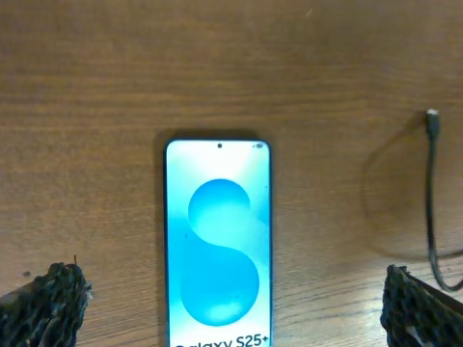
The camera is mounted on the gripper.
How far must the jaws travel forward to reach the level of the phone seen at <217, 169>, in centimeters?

Approx. 12.7 centimeters.

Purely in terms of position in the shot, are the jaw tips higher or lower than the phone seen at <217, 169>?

In the shot, the jaw tips appear lower than the phone seen at <217, 169>.

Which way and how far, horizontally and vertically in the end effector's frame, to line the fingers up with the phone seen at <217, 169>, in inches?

It's 0.6 inches left and 0.8 inches down.

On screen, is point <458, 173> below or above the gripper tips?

In the photo, point <458, 173> is above the gripper tips.

